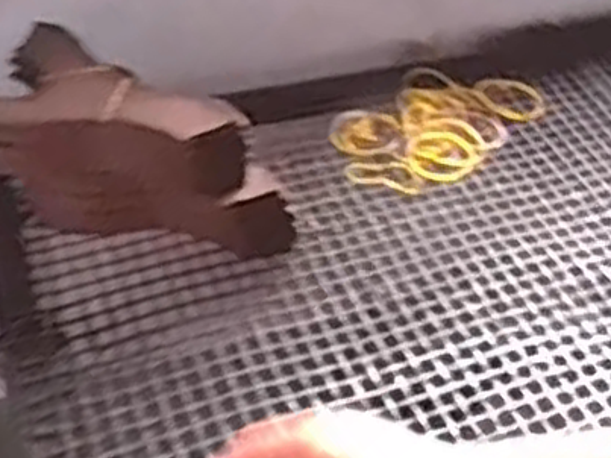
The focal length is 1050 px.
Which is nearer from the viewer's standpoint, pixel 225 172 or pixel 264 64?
pixel 225 172

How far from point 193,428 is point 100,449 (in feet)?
0.210

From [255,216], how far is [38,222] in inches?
7.87

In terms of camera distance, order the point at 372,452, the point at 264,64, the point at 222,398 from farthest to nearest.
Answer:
the point at 264,64 > the point at 222,398 > the point at 372,452

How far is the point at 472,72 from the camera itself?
114.9 cm

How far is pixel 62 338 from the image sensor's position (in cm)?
86.0

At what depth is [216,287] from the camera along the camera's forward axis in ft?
2.921

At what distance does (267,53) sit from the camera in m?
1.108

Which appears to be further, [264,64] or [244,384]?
[264,64]

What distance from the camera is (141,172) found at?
0.858m

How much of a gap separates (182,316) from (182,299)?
1.6cm

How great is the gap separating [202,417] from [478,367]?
0.215 metres

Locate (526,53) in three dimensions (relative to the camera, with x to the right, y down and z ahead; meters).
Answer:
(0.248, -0.196, 1.150)

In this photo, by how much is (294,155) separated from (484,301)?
0.251 metres

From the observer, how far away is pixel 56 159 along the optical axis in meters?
0.863

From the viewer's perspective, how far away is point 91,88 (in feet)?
2.853

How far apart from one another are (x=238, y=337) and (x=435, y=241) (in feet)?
0.663

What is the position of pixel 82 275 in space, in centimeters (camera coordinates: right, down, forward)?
(-18.3, 3.7, 90.6)

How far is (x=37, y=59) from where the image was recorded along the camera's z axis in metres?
0.920

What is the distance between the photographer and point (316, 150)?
102.6cm

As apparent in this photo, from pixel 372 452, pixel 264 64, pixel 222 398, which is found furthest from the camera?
pixel 264 64

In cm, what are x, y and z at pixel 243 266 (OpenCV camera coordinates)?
(-5.1, 3.1, 90.7)
